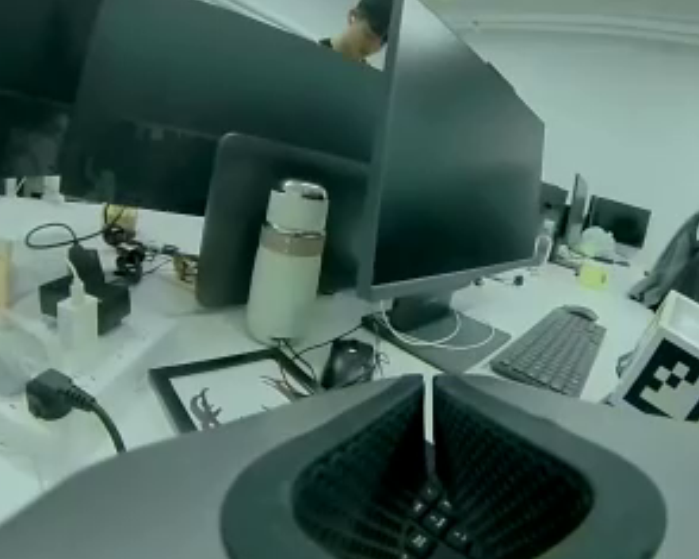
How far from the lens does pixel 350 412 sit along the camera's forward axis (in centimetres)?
9.3

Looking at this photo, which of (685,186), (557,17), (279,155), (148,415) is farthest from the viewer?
(557,17)

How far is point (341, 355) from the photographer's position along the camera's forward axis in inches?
16.85

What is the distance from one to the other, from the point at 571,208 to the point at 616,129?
6.804 ft

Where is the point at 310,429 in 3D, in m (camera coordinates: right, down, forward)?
(-0.010, 0.035, 0.086)

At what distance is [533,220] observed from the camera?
2.247 ft

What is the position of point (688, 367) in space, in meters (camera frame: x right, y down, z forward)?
(0.205, 0.068, 0.167)

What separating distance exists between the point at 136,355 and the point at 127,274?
24.7cm

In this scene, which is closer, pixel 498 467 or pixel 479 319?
pixel 498 467

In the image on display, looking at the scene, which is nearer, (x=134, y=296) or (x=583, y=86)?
(x=134, y=296)

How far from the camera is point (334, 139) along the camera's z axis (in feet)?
2.279

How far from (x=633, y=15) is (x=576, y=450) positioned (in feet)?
13.208

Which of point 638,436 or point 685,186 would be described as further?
point 685,186

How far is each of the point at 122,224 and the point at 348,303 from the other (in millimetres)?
485

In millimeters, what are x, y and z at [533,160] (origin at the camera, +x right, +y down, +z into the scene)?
(369, -233, 631)

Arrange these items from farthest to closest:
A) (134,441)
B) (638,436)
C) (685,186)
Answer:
(685,186)
(134,441)
(638,436)

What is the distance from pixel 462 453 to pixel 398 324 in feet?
1.540

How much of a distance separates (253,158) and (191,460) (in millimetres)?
438

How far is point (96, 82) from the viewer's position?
46.5 cm

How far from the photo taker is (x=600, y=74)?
2.488 meters

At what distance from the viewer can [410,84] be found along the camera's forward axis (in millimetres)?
318

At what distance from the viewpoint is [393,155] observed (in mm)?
326

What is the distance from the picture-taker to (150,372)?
0.352m
